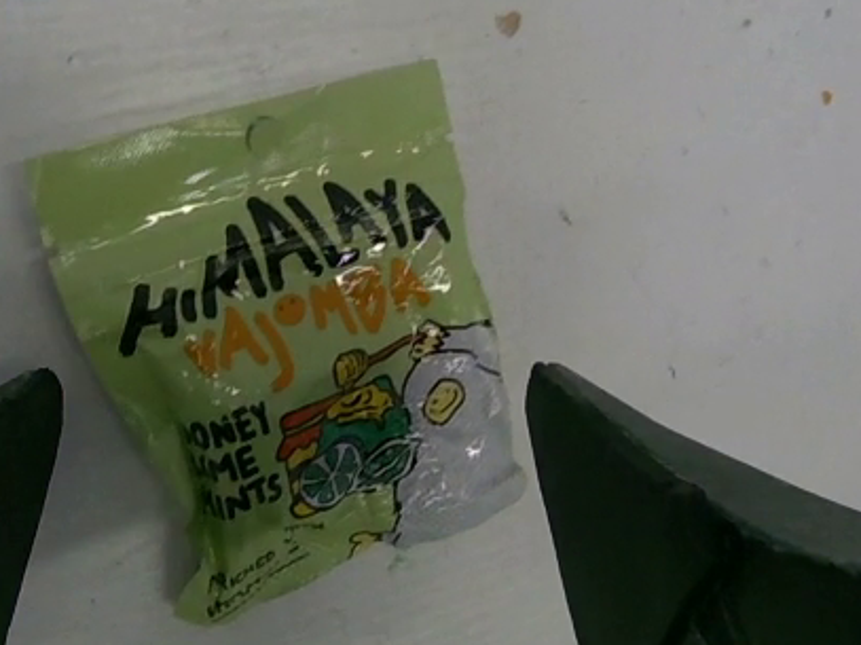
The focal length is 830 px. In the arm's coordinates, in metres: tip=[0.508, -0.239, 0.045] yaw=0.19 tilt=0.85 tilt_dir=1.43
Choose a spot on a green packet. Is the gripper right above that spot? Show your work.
Green packet: at (265, 267)
Spot straight below the gripper: (277, 365)
Gap right in the picture ≈ -0.001 m
Gap up in the picture ≈ 0.018 m
Picture right, in the arm's axes = (cos(yaw), sin(yaw)) = (cos(0.19), sin(0.19)) = (0.982, 0.189)
Picture up, in the arm's axes = (-sin(yaw), cos(yaw)) = (-0.189, 0.982)
Move = gap right × picture right + gap up × picture up = -0.001 × (0.982, 0.189) + 0.018 × (-0.189, 0.982) = (-0.004, 0.017) m
New position = tip + move = (0.508, -0.239) + (-0.004, 0.017) = (0.504, -0.222) m
Length of the move = √((-0.004)² + 0.017²) = 0.017 m
Lined up (within 0.02 m)? 0.017 < 0.02, so yes
